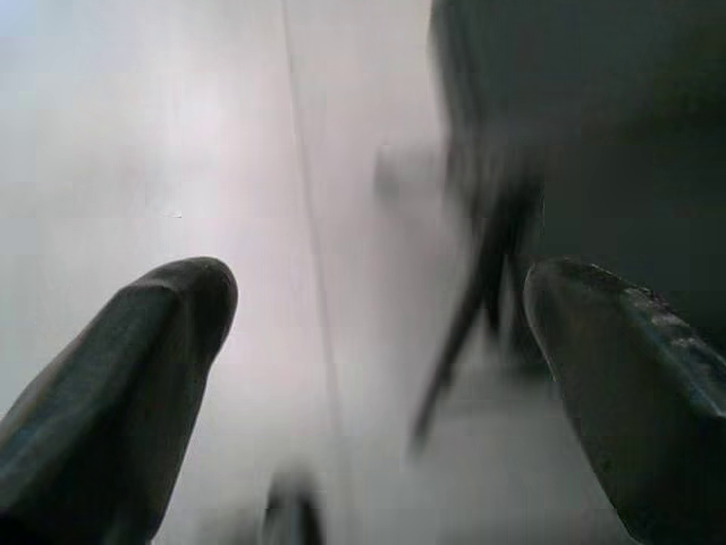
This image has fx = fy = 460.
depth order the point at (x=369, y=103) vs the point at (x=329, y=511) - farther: The point at (x=369, y=103)
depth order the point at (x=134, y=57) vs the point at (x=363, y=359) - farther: The point at (x=134, y=57)
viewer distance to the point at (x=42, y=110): 0.836 m
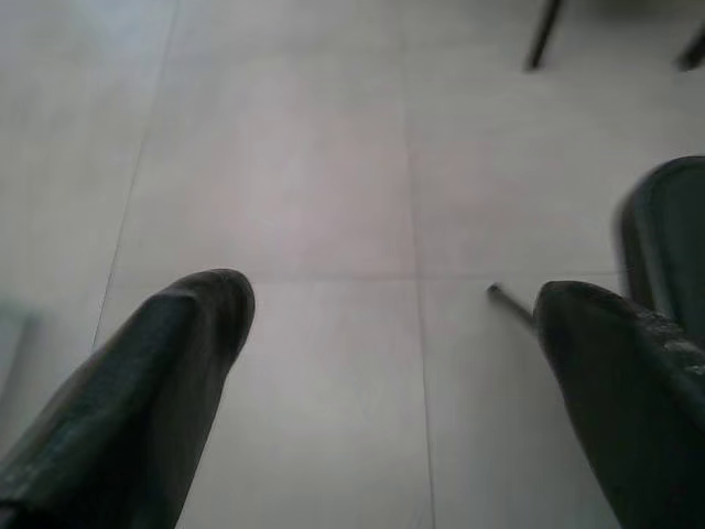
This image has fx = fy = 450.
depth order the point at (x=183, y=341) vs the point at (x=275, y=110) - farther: The point at (x=275, y=110)
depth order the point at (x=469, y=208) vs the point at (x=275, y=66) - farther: The point at (x=275, y=66)
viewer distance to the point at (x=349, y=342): 0.740 m
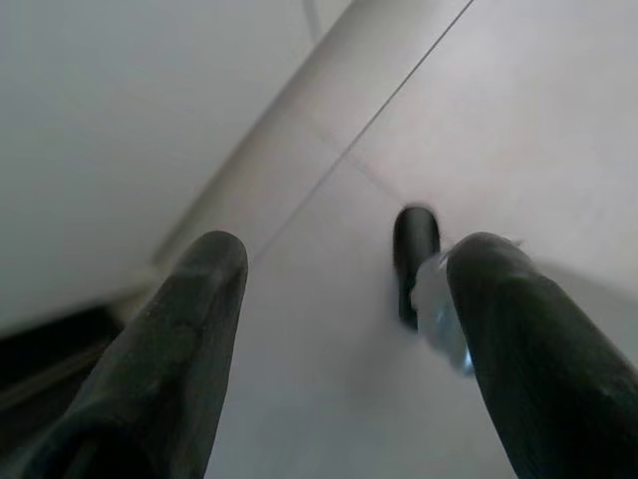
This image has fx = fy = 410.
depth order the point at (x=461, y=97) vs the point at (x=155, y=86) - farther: The point at (x=461, y=97)
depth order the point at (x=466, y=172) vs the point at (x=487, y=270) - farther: The point at (x=466, y=172)
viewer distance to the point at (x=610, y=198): 0.576 m
